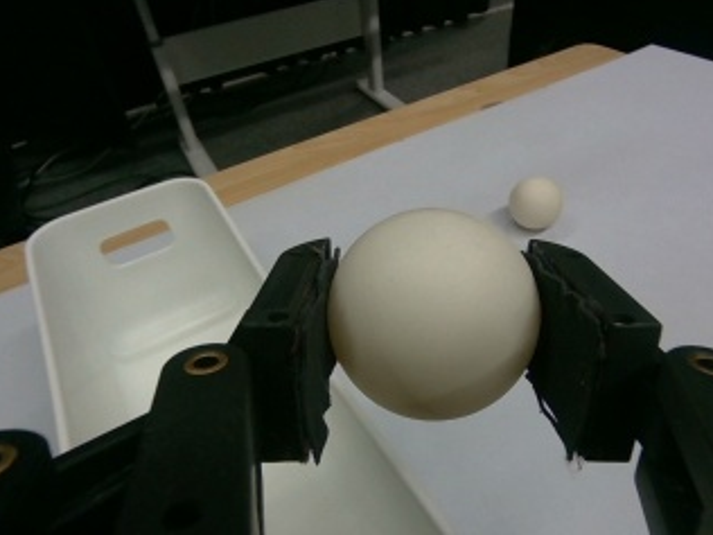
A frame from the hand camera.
Out of the bin and the small ball, closest to the camera is the bin.
